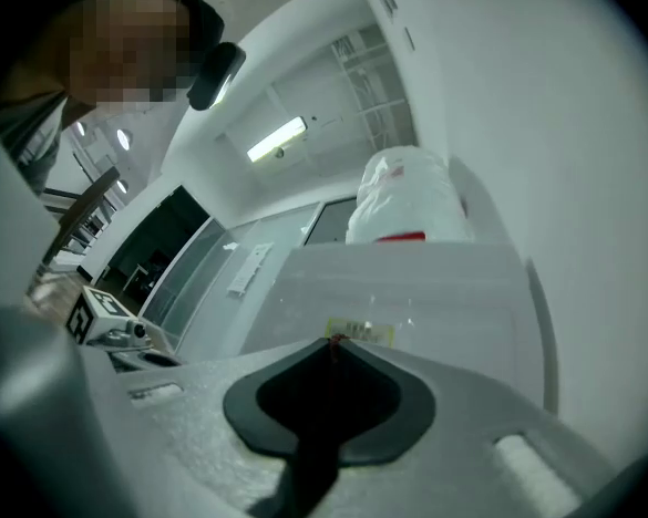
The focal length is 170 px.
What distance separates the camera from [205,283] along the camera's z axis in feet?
7.097

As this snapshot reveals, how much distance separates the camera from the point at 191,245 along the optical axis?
278.0 centimetres

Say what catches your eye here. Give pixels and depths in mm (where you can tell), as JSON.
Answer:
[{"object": "water bottle", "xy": [405, 198]}, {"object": "label", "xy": [359, 330], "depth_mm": 128}]

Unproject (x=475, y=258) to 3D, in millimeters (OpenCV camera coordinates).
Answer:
(137, 0, 119)

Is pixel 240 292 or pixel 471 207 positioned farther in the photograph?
pixel 240 292

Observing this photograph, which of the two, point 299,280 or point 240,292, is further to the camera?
point 240,292

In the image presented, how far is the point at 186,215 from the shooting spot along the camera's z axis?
3.997 metres

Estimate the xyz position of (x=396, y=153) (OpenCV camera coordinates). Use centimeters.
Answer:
(19.7, -29.5, 39.4)

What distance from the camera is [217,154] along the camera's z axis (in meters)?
2.750

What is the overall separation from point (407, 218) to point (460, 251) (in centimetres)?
12.4

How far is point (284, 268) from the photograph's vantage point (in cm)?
21.1

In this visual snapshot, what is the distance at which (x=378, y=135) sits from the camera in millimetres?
1917

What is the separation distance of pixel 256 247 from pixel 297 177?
1.735 metres

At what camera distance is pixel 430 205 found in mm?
234

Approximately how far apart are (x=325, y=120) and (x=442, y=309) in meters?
2.758

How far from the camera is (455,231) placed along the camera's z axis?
20.8cm

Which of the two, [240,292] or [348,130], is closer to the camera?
[240,292]

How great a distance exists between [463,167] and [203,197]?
13.203ft
